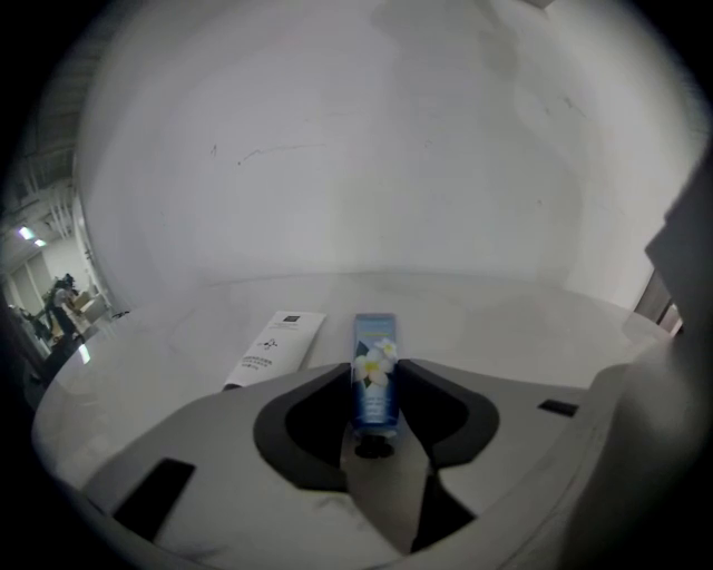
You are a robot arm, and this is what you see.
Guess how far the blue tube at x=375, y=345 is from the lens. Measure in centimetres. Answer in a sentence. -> The z-distance from the camera to the blue tube at x=375, y=345 is 12 cm.
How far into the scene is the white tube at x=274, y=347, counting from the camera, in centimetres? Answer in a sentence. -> From the lens, the white tube at x=274, y=347 is about 10 cm away.
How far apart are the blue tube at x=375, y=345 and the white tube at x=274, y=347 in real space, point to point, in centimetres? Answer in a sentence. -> The white tube at x=274, y=347 lies at a distance from the blue tube at x=375, y=345 of about 7 cm.
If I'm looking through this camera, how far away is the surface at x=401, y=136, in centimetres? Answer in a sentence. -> Looking through the camera, the surface at x=401, y=136 is about 16 cm away.
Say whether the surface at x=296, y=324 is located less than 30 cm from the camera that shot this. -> Yes.
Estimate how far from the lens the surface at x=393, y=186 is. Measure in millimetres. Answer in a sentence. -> In this image, the depth of the surface at x=393, y=186 is roughly 184 mm.
